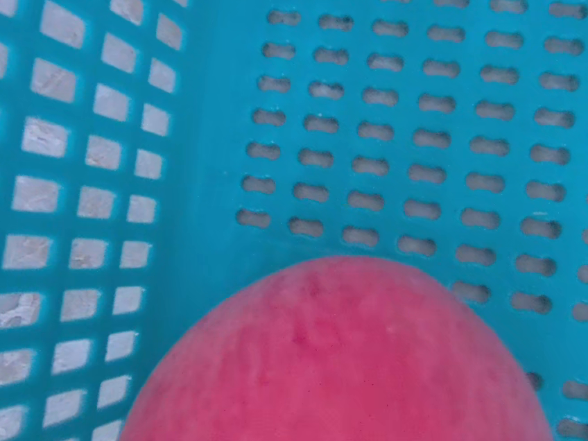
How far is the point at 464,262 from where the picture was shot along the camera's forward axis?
0.399 ft

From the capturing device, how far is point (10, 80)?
0.094 metres

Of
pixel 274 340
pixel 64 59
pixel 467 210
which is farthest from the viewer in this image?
pixel 467 210

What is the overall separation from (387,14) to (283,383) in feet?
0.331

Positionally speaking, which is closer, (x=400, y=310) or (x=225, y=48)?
(x=400, y=310)

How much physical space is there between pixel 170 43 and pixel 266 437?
0.335 feet

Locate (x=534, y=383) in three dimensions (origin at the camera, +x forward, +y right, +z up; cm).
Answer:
(11.9, 6.4, -4.0)

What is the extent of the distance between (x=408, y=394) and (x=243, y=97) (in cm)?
9.7

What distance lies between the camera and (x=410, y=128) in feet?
0.412

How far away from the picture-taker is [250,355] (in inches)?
2.71

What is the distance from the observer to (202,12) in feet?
0.434

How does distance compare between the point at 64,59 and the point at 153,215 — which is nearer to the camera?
the point at 64,59

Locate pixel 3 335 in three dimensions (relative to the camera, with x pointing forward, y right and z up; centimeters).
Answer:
(10.1, -5.7, -2.1)

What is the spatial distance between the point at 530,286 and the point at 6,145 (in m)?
0.122

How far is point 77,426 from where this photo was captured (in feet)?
0.397

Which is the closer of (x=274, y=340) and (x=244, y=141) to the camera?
(x=274, y=340)

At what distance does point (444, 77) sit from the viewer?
0.123 m

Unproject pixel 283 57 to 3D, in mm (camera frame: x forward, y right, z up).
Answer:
(134, -3, 44)

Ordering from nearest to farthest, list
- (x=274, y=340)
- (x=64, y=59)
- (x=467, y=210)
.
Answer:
(x=274, y=340) → (x=64, y=59) → (x=467, y=210)

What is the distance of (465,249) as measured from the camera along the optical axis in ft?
0.402

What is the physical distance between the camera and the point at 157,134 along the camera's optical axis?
0.419ft

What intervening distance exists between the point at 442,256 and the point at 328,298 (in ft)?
0.202

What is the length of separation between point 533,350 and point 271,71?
0.101 meters
